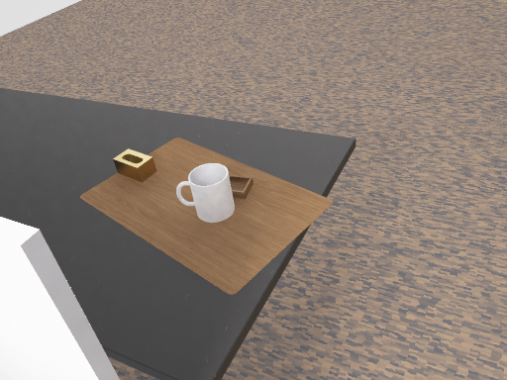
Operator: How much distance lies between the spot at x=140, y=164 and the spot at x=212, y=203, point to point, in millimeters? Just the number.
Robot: 286
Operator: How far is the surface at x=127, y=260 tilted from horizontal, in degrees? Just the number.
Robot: 0
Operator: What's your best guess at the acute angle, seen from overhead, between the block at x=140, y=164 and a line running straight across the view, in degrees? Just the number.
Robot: 36
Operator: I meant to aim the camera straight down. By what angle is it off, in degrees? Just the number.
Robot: 53
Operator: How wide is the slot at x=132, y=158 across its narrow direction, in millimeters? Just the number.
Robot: 27
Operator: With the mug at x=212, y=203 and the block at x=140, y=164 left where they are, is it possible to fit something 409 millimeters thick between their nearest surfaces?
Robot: no
